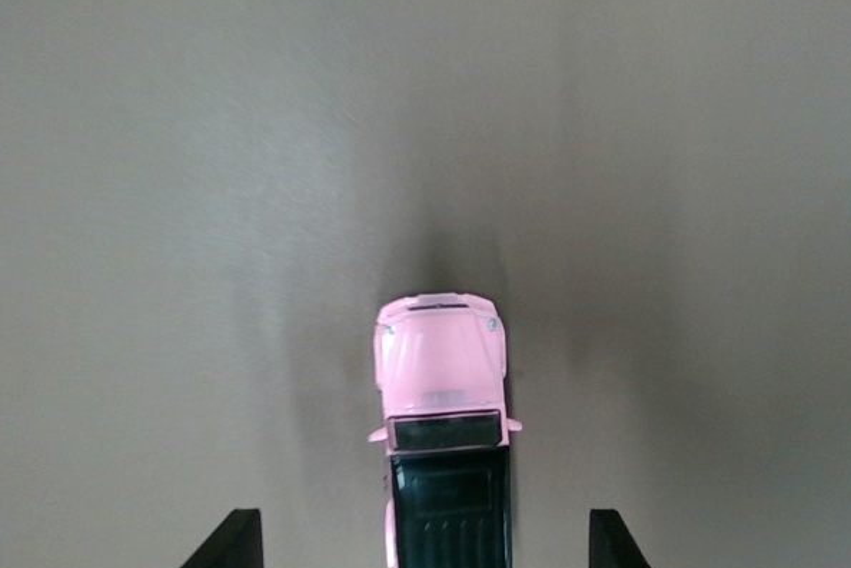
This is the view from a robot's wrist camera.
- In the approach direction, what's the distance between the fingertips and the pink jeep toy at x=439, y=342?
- That'd be 5.0 cm.
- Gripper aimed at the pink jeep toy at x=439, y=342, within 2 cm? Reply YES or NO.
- NO.
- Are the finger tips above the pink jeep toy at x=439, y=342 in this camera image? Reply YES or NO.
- NO.
